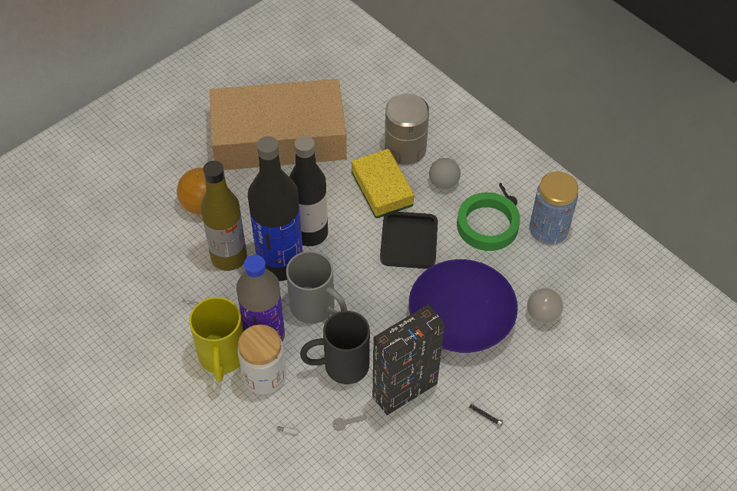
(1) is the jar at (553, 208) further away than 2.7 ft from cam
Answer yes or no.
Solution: yes
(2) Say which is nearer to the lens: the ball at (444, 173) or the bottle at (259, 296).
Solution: bottle
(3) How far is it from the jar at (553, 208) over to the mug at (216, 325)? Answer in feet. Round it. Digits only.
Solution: 2
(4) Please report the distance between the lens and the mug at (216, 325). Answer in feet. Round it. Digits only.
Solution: 6
